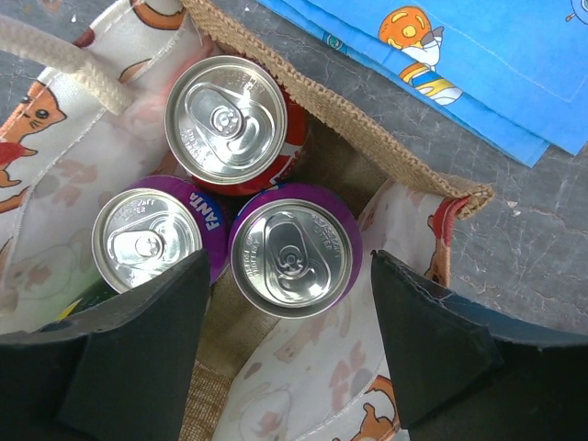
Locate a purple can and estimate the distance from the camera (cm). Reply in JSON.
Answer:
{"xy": [292, 250], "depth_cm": 15.5}

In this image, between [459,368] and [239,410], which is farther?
[239,410]

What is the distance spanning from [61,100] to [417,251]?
0.471ft

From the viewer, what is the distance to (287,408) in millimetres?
179

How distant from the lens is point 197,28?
13.9cm

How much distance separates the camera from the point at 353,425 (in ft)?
0.47

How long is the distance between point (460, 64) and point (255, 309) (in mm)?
227

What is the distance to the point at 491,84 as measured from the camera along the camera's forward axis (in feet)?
0.78

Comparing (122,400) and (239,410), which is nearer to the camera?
(122,400)

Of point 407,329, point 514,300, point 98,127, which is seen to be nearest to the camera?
point 407,329

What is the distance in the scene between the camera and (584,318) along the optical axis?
257 millimetres

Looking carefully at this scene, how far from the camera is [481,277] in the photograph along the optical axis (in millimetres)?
261

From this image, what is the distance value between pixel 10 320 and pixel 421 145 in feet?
0.86

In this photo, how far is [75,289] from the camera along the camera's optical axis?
210 millimetres

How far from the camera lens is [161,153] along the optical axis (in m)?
0.20

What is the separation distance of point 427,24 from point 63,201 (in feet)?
0.79

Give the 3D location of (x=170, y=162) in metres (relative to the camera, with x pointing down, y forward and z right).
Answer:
(-0.037, 0.221, -0.076)

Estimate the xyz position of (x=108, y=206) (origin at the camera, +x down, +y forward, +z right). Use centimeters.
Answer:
(-0.7, 16.3, -8.4)
